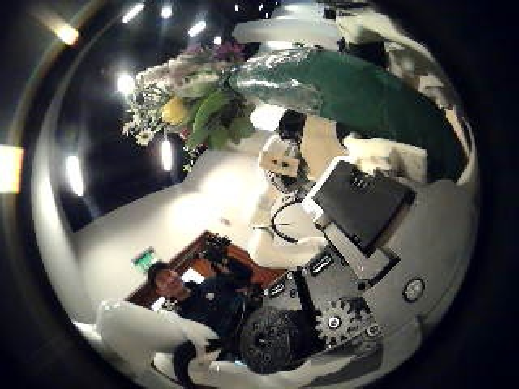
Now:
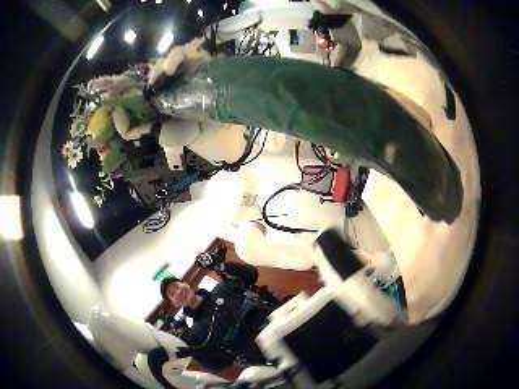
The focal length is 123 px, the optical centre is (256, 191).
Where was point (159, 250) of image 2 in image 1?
[146, 232]
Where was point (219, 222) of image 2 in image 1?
[213, 214]
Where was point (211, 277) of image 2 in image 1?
[195, 271]
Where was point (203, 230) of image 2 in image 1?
[194, 221]
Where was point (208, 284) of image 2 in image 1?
[191, 277]
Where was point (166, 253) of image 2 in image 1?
[152, 237]
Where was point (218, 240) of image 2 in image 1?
[207, 233]
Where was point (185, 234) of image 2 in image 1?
[175, 221]
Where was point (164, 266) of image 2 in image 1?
[148, 251]
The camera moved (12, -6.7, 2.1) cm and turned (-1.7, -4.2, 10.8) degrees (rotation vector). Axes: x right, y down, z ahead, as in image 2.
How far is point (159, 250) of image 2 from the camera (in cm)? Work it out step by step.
Match in image 1: (146, 232)
Lens distortion: too large to triangulate
Estimated depth ≈ 144.4 cm
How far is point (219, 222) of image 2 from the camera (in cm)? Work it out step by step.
Match in image 1: (213, 214)
Lens distortion: small
Without the rotation = (213, 214) rotated by (1.7, 4.2, -10.8) degrees = (228, 216)
Shift in x = 228 - 219 = 9 px, too small to triangulate
Estimated depth ≈ 213.3 cm
